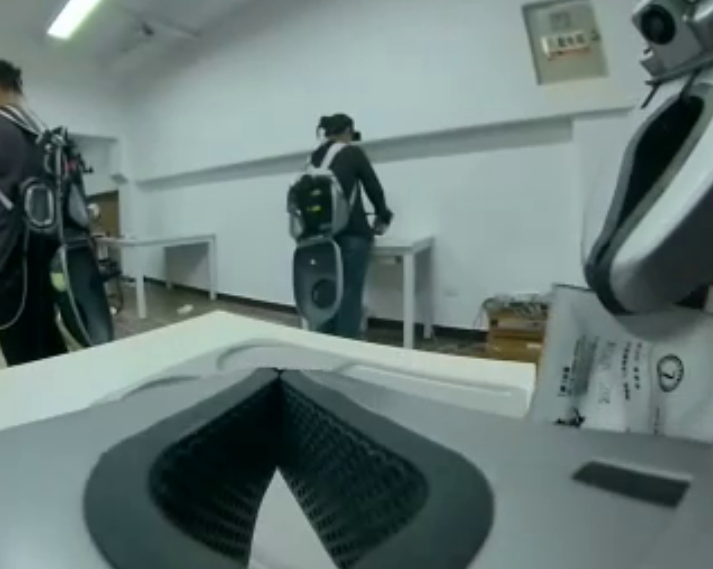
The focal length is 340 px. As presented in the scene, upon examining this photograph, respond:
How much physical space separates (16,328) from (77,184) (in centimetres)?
60.1

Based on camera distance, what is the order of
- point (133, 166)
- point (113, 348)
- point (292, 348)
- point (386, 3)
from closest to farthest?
point (292, 348)
point (113, 348)
point (386, 3)
point (133, 166)

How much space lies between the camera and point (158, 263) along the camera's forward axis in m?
3.999

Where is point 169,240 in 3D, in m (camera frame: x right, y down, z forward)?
(-1.775, -0.366, 2.897)

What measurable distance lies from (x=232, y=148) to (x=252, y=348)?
318.0 cm

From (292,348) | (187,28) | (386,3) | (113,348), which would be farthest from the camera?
(187,28)

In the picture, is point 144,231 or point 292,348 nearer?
point 292,348

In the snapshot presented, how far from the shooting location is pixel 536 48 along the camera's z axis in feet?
5.913

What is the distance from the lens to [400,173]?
8.161 feet

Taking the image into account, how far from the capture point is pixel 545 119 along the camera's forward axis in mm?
1965

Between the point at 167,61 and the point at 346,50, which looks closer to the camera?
the point at 346,50

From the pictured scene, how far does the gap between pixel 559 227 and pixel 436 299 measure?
98.8cm

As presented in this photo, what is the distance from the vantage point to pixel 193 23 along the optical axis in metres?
2.610

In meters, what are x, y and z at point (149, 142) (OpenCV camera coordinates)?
(-2.594, -1.742, 3.468)

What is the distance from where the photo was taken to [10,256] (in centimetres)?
76.7

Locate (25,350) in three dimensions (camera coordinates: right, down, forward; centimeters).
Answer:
(-115.2, 31.7, 88.5)

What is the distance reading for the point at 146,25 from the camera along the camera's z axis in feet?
7.661

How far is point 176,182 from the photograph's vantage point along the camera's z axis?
11.518 feet

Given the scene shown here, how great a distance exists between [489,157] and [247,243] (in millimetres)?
2306

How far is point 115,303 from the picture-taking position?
3.186 metres

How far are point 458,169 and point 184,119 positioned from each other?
2.930 m

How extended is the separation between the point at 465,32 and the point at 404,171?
108.8 centimetres

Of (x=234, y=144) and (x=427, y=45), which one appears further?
(x=234, y=144)
